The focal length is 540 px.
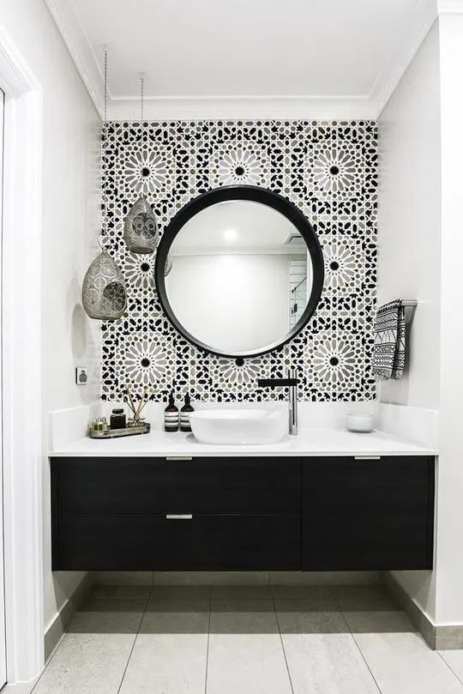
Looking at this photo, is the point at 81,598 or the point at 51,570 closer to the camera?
the point at 51,570

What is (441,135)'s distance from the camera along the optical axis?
2150 mm

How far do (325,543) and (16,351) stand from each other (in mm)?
1427

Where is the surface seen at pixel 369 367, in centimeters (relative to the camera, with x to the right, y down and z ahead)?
(75, 11, 290)

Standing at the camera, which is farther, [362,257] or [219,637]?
[362,257]

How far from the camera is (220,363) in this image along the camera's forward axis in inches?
113

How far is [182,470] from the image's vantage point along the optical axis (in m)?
2.19

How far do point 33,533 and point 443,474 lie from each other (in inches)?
62.7

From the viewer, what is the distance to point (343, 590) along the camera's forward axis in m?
2.72

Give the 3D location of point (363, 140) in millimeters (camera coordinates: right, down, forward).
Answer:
(725, -1131, 2929)

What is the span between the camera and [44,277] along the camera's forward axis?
204 centimetres

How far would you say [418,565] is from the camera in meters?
2.19

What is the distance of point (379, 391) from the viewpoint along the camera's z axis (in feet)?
9.38

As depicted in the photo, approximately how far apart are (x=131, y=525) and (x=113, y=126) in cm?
208

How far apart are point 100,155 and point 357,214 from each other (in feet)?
4.69

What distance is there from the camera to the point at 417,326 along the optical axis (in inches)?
93.5

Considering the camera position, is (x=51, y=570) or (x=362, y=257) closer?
(x=51, y=570)

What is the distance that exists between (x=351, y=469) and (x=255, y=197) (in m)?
1.54

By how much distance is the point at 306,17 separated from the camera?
225cm

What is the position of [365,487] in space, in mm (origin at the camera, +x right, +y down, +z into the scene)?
(550, 577, 2204)

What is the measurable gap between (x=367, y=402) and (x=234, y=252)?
42.5 inches
